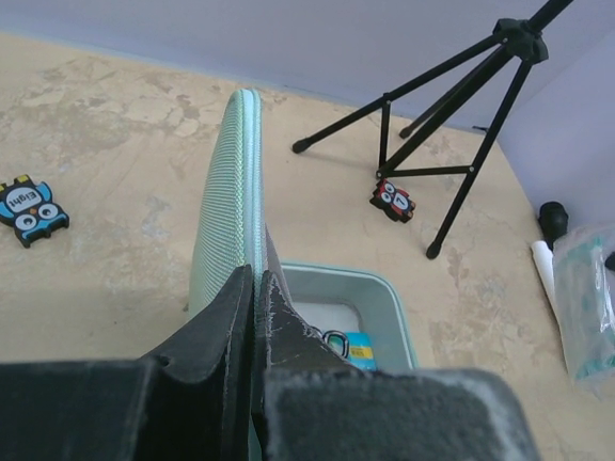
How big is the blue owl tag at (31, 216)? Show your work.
Physical size ~ 6.5 cm
Endpoints: (11, 184), (45, 237)
Size in pixels = sqrt((45 - 11)**2 + (237 - 184)**2) = 63 px
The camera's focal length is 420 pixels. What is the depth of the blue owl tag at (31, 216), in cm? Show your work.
Distance from the camera = focal length * physical size / size in pixels = 420 * 6.5 / 63 = 43.3 cm
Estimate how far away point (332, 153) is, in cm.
67.7
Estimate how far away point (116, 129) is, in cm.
53.0
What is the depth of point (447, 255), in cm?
66.2
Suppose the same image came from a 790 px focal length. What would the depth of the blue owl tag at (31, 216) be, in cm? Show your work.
Distance from the camera = focal length * physical size / size in pixels = 790 * 6.5 / 63 = 81.5 cm
